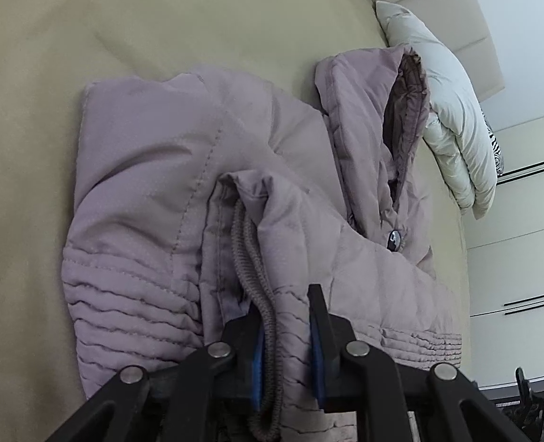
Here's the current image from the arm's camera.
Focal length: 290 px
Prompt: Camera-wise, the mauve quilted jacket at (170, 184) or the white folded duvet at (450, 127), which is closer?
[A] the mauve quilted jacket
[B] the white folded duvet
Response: [A] the mauve quilted jacket

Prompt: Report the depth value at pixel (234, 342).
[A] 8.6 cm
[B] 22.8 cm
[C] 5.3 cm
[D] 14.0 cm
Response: [A] 8.6 cm

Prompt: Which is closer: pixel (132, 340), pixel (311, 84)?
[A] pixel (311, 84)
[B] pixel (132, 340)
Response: [B] pixel (132, 340)

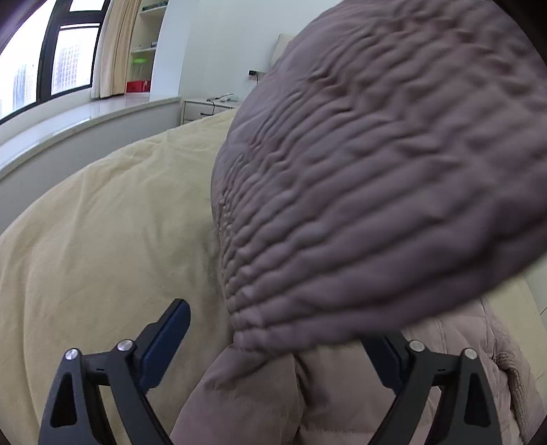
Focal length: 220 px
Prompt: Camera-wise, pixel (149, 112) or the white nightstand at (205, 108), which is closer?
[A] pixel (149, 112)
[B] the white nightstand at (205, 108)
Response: [A] pixel (149, 112)

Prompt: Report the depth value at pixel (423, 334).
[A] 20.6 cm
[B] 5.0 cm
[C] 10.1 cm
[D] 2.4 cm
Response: [A] 20.6 cm

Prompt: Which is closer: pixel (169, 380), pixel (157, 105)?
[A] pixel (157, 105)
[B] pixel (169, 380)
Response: [B] pixel (169, 380)

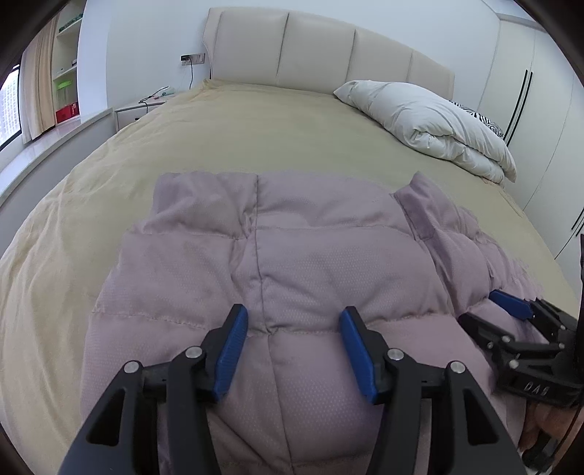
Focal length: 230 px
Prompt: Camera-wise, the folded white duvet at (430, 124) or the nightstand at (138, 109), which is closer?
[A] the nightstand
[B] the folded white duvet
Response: [B] the folded white duvet

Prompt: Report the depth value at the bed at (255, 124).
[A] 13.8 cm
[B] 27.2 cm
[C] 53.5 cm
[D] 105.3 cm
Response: [C] 53.5 cm

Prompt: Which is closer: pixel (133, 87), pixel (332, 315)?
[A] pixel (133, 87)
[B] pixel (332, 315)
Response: [B] pixel (332, 315)

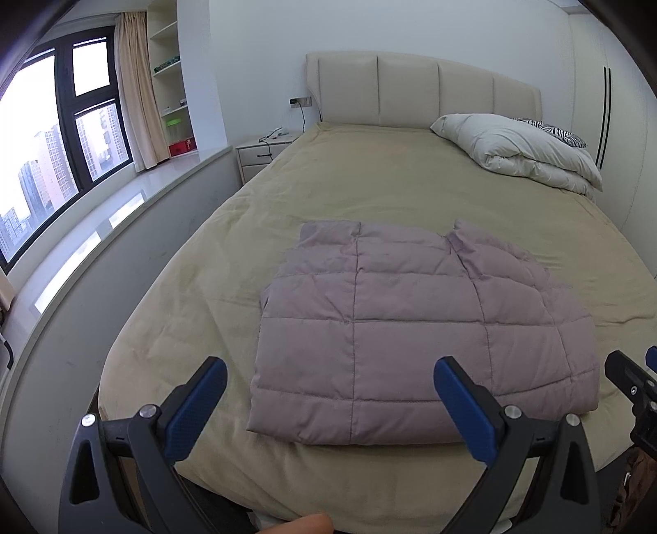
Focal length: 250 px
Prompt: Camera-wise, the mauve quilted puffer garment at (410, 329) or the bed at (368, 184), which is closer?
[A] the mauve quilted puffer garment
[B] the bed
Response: [A] the mauve quilted puffer garment

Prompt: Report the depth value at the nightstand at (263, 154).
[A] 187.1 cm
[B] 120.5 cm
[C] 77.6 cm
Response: [A] 187.1 cm

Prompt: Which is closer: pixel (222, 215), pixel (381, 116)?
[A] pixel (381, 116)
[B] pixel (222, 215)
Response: [B] pixel (222, 215)

